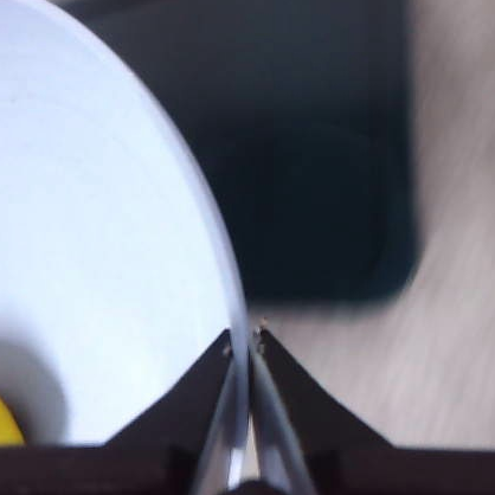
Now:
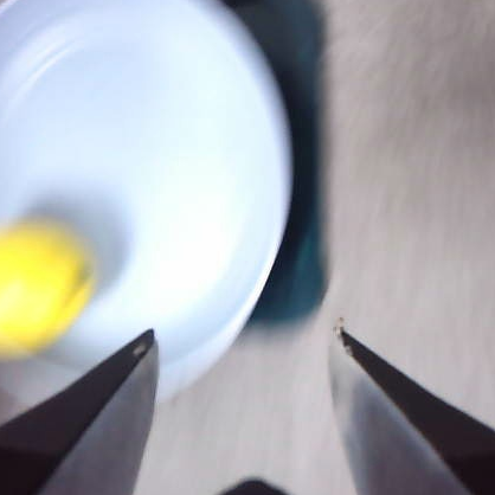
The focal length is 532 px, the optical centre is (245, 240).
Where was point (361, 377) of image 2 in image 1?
on the gripper
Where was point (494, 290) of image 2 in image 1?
out of view
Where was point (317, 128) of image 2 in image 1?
[402, 67]
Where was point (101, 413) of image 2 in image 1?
on the gripper
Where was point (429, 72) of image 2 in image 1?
out of view
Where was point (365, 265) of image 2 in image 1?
[467, 220]
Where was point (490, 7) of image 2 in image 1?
out of view
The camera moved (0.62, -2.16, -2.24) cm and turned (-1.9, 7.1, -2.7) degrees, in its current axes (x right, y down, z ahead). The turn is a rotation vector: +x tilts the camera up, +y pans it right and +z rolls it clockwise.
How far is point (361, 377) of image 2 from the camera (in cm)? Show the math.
Same point in image 1: it moves with the camera, so can't triangulate
Estimated depth ≈ 10.5 cm
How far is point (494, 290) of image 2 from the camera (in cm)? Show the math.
Same point in image 1: out of view, so can't triangulate
Estimated depth ≈ 21.2 cm
